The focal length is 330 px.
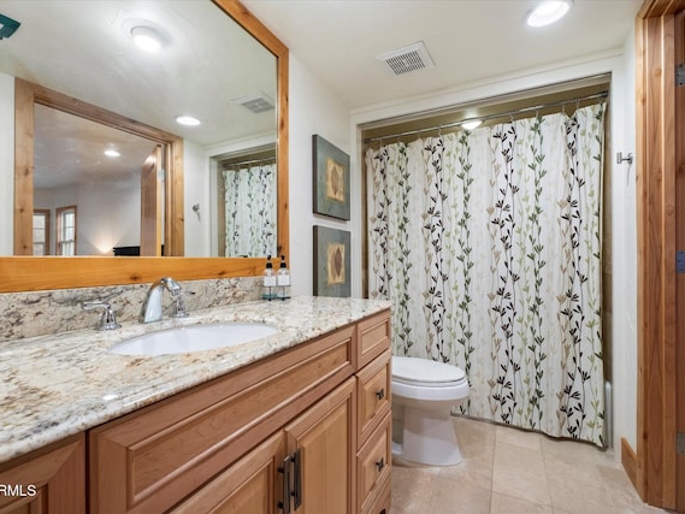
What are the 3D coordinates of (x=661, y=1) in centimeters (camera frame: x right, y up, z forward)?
(127, 102, 134)

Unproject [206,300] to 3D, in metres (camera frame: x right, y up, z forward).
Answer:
(-0.52, -0.17, 1.25)

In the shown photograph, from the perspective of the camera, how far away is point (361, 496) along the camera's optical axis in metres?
1.15

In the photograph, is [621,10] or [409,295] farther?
[409,295]

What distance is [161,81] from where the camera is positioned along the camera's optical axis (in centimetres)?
114

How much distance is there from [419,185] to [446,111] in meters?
0.51

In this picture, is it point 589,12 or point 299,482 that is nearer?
point 299,482

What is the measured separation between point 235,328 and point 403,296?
5.03ft

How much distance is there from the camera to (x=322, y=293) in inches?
76.5

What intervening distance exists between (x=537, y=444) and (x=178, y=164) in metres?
2.33

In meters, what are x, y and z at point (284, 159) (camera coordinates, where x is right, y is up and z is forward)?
(-0.30, 0.50, 1.69)

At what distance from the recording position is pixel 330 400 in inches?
37.9

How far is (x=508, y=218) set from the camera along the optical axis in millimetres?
2083

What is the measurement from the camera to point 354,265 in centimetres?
248

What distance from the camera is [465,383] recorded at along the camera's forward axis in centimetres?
176

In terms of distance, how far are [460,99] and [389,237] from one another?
39.6 inches

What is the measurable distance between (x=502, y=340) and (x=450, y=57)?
1.69 meters

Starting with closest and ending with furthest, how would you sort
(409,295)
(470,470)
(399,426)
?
(470,470), (399,426), (409,295)

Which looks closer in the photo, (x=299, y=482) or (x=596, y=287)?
(x=299, y=482)

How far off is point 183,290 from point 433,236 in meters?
1.66

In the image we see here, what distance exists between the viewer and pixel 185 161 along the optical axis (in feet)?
4.00

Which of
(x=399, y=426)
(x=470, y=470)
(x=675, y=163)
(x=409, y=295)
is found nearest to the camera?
(x=675, y=163)

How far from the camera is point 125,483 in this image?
454mm
